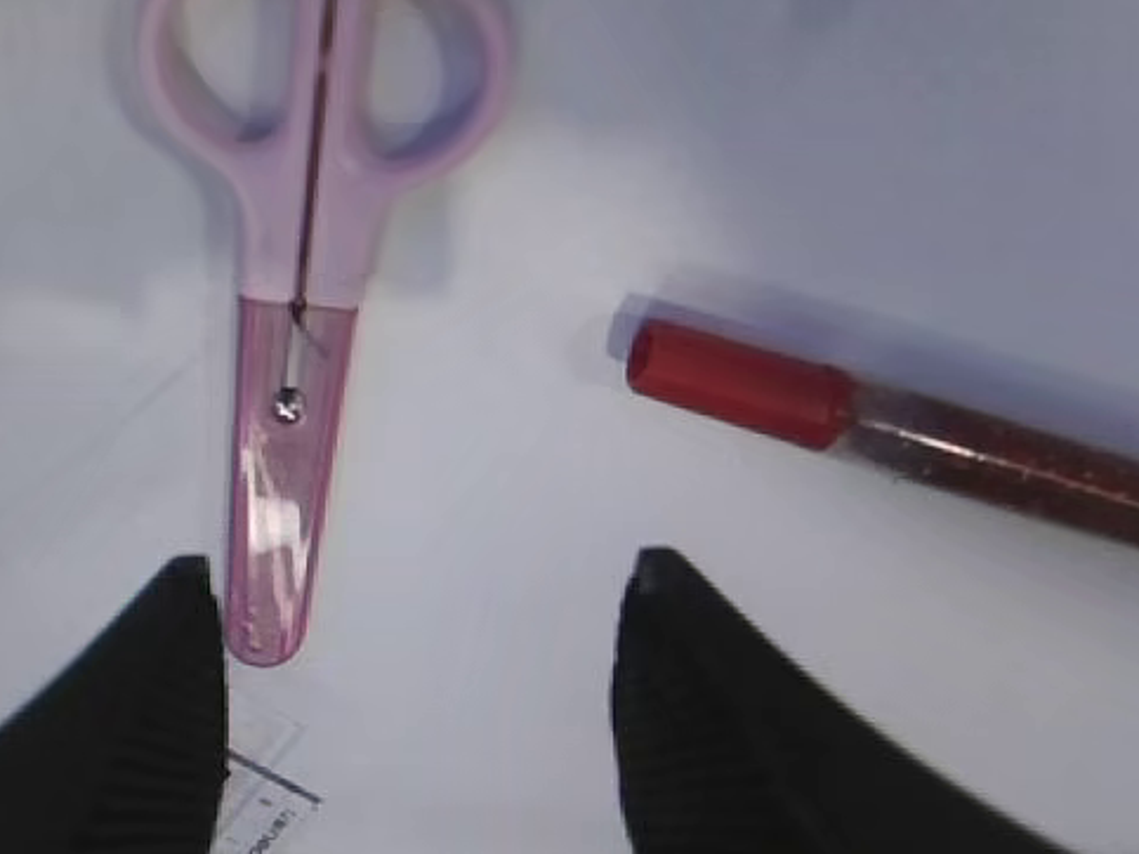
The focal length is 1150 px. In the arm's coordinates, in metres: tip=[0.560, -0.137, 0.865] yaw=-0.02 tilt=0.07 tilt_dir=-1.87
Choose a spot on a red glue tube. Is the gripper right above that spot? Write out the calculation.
Red glue tube: pixel (894, 430)
Spot straight below the gripper: (415, 290)
Offset right in the picture ≈ 0.076 m
Offset up in the picture ≈ -0.019 m
Picture right, in the arm's axes = (cos(yaw), sin(yaw)) = (cos(-0.02), sin(-0.02)) = (1.000, -0.020)
Picture up, in the arm's axes = (-sin(yaw), cos(yaw)) = (0.020, 1.000)
Move = offset right * picture right + offset up * picture up = 0.076 * (1.000, -0.020) + (-0.019) * (0.020, 1.000) = (0.076, -0.021) m
Target = tip + move = (0.560, -0.137) + (0.076, -0.021) = (0.636, -0.158) m
Distance to move = sqrt(0.076^2 + (-0.021)^2) = 0.079 m
Lined up (within 0.02 m)? 0.079 >= 0.02, so no
